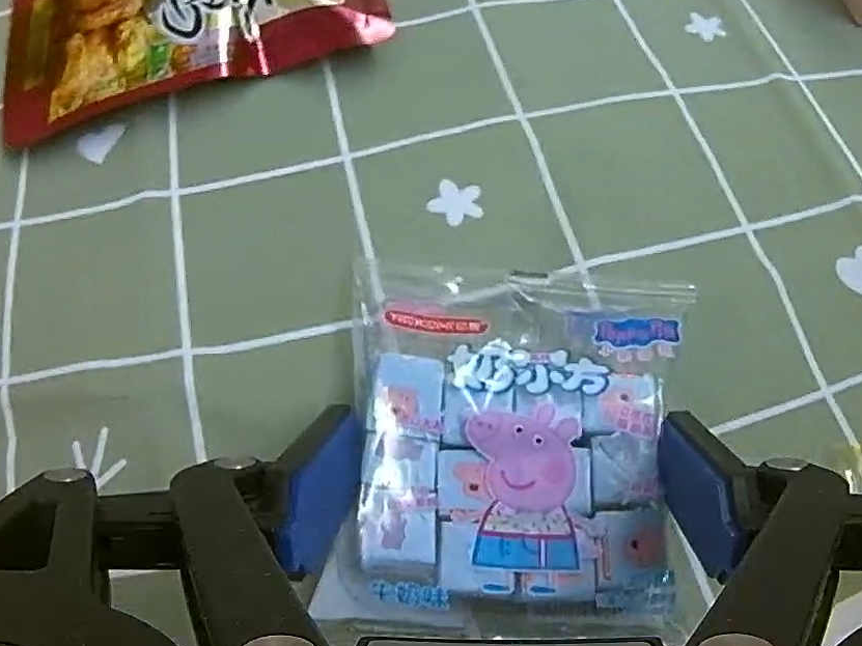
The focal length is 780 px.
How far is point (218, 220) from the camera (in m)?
0.19
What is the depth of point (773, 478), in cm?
10.6
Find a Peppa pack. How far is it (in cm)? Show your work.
Position in the image: (511, 397)
Opposite edges: (365, 434), (657, 453)
Span in the image = √((657 − 365)² + (453 − 434)²) = 293 px
Physical span ≈ 5.4 cm
Distance = focal length × physical span ÷ span in the image = 780 × 5.4 ÷ 293 = 14.4 cm
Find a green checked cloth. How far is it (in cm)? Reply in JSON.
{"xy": [627, 69], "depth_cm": 23.1}
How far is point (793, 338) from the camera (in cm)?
18.4
